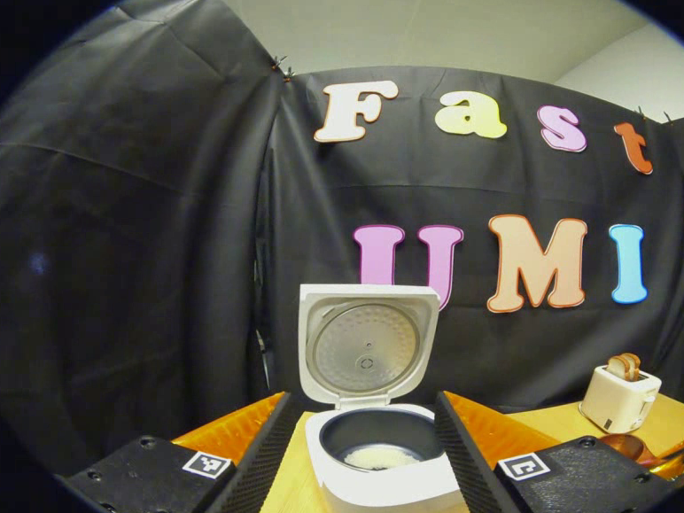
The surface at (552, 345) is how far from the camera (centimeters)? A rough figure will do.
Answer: approx. 64 centimetres
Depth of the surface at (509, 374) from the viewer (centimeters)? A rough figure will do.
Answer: approx. 67 centimetres
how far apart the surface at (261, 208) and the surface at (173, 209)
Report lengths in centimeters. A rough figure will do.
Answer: approx. 34 centimetres
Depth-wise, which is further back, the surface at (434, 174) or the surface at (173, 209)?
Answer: the surface at (434, 174)
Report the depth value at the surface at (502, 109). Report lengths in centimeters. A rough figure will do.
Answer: approx. 73 centimetres
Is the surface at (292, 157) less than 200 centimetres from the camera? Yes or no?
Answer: yes
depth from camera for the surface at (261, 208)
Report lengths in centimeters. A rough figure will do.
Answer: approx. 82 centimetres
